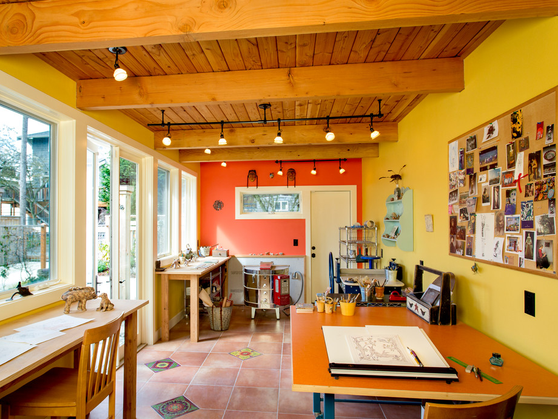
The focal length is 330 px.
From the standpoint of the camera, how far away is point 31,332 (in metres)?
1.75

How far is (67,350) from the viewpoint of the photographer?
1.63 meters

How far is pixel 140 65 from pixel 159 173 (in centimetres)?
231

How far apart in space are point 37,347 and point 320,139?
10.3ft

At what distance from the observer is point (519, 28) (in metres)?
1.77

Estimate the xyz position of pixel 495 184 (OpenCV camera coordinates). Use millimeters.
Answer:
(1257, -147, 1944)

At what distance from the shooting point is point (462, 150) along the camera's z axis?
90.9 inches

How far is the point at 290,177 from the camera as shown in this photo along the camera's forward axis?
18.5 ft

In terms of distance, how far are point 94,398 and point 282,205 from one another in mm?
4238

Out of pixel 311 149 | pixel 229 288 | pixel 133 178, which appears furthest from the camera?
pixel 229 288

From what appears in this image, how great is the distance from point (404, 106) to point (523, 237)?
6.31 feet

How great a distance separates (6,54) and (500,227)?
122 inches

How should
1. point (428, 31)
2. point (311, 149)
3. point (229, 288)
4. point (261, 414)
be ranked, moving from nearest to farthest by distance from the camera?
point (428, 31) < point (261, 414) < point (311, 149) < point (229, 288)

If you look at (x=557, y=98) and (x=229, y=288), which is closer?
(x=557, y=98)

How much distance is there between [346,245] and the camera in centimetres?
554

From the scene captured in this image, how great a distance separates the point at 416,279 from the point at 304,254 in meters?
2.89

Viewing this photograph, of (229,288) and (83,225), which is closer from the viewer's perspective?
(83,225)

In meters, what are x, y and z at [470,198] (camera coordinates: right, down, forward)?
(1.26, -0.07, 2.19)

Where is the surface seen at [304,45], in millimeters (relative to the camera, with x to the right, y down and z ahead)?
(166, -1064, 2132)

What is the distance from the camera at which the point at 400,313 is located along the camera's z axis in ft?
8.17

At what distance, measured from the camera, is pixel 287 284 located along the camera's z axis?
4954 mm

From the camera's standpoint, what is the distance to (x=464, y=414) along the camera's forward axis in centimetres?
109

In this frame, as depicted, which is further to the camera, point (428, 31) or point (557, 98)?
point (428, 31)
